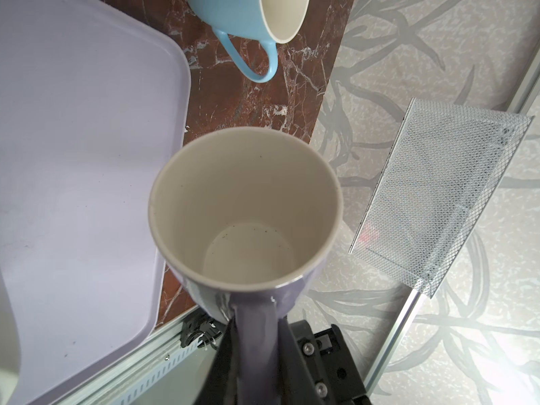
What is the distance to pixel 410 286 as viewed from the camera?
0.572 metres

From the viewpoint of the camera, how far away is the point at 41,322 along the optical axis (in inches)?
8.56

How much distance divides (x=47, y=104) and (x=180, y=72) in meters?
0.121

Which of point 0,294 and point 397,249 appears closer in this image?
point 0,294

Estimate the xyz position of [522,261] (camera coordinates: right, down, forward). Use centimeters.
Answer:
(52.6, 11.5, 50.1)

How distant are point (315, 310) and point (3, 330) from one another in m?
0.745

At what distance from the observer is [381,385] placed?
668 millimetres

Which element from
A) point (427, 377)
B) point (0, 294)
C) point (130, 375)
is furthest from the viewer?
point (427, 377)

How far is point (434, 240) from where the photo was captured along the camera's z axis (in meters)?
0.546

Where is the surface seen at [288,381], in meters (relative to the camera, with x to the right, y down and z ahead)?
(0.005, 0.044, 0.061)

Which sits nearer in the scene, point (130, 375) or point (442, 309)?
point (130, 375)

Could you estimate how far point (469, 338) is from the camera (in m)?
0.558

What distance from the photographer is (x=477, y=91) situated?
0.507 m

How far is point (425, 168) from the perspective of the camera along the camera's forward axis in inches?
21.75

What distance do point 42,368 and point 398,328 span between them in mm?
703

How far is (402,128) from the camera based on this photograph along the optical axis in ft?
1.574

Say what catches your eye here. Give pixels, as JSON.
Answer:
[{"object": "lavender mug", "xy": [246, 211]}]

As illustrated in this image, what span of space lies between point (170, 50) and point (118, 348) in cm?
36.7
